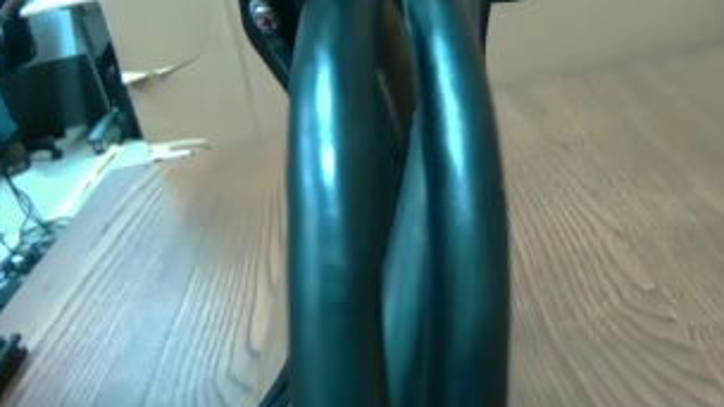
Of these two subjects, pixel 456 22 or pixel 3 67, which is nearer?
pixel 456 22

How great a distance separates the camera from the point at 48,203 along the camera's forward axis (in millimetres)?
3064

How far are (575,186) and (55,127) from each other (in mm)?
3355

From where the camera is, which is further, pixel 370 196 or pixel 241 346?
pixel 241 346

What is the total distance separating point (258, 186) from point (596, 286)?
413 mm

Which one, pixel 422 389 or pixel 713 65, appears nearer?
pixel 422 389

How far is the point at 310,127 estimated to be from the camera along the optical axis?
0.066 m

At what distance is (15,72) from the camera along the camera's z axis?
3.484m

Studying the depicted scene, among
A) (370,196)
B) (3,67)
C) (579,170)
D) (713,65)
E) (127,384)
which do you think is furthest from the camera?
(3,67)

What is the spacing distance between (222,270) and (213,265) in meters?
0.018

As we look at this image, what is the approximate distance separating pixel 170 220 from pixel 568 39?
1.707 feet

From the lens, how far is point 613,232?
613 millimetres

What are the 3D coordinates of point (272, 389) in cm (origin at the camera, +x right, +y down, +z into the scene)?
(-5.4, 11.2, 48.1)

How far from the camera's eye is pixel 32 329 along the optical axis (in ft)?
2.213

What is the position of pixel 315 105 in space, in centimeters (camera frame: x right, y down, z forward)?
(-0.4, -0.9, 6.7)

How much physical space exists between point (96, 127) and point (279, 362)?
131.12 inches

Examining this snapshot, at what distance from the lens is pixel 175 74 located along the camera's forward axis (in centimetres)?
95.1

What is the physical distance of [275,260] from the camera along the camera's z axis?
693 millimetres

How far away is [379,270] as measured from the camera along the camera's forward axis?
64mm

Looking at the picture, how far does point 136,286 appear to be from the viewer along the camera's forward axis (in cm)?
70.3

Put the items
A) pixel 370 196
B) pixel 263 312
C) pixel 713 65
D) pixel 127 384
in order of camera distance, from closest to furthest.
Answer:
pixel 370 196, pixel 127 384, pixel 263 312, pixel 713 65

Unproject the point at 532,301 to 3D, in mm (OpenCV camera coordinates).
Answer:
(122, 69, 555)
